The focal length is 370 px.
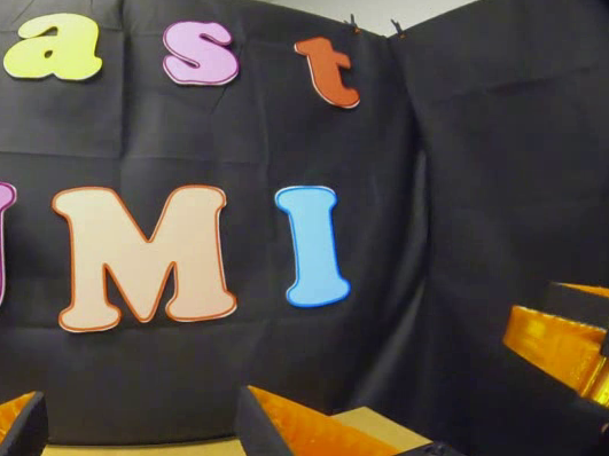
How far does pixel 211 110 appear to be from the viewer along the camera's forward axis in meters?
0.793

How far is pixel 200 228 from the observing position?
0.715 m

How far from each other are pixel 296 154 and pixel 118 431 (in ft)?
2.704

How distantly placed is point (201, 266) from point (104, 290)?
0.198m

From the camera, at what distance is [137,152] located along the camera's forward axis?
0.680 meters

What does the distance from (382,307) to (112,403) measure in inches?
26.66

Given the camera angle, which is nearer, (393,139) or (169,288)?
(169,288)

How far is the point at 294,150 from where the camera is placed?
2.949ft

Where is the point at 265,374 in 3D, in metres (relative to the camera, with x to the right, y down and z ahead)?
(-0.062, 0.359, 0.752)

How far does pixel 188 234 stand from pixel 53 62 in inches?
21.81

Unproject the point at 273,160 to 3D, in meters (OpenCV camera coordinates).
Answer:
(-0.067, -0.178, 0.860)

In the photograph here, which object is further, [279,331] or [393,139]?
[393,139]

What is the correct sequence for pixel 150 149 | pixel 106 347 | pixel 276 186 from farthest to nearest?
1. pixel 276 186
2. pixel 150 149
3. pixel 106 347

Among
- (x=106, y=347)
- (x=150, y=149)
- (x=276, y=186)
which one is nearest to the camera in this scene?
(x=106, y=347)

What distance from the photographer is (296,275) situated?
2.645ft

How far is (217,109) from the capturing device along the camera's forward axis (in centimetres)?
80.3

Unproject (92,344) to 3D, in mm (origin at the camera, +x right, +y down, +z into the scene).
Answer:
(-372, 251, 558)

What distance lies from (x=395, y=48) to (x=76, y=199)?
115.0 centimetres

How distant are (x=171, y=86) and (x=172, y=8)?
0.314 metres

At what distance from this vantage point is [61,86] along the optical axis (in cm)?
60.6

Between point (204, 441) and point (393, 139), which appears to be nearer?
point (204, 441)

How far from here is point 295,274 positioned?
0.811 metres

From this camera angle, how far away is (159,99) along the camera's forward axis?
2.385ft
